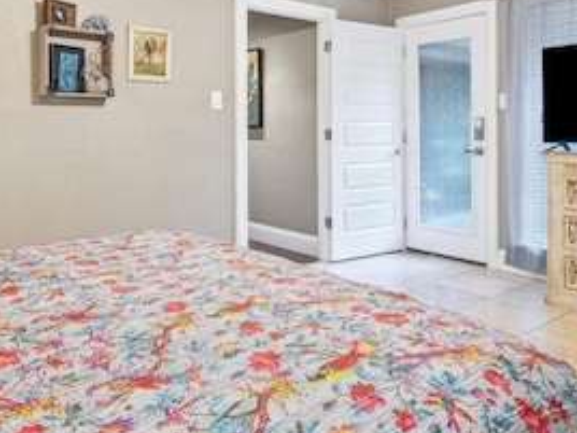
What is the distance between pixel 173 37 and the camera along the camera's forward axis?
3575 millimetres

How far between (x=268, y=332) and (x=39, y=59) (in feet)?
8.29

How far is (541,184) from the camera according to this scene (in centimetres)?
395

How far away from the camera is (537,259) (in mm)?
4039

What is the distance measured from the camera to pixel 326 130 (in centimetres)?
455

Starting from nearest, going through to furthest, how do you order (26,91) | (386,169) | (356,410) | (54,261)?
1. (356,410)
2. (54,261)
3. (26,91)
4. (386,169)

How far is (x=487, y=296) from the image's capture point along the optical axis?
373cm

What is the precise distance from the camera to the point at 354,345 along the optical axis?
3.94 ft

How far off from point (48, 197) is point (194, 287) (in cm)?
199

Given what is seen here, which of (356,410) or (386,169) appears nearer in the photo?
(356,410)

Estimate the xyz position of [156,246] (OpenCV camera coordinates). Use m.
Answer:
(-0.51, 0.10, 2.20)

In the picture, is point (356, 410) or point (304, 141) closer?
point (356, 410)

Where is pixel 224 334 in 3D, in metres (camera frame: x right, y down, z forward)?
(-0.14, 0.25, 1.29)

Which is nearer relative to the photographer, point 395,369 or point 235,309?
point 395,369

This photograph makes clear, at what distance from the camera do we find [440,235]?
4764mm

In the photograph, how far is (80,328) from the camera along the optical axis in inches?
53.0

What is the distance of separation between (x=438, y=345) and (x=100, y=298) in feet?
2.98

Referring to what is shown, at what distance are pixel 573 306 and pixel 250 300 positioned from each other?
2.73m

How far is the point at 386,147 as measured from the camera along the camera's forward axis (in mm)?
4789

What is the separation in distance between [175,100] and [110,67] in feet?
1.63

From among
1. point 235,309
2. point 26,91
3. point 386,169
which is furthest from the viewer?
point 386,169

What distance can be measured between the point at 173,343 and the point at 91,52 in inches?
99.8

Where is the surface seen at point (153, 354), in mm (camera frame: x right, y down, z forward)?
(-275, 273, 1194)
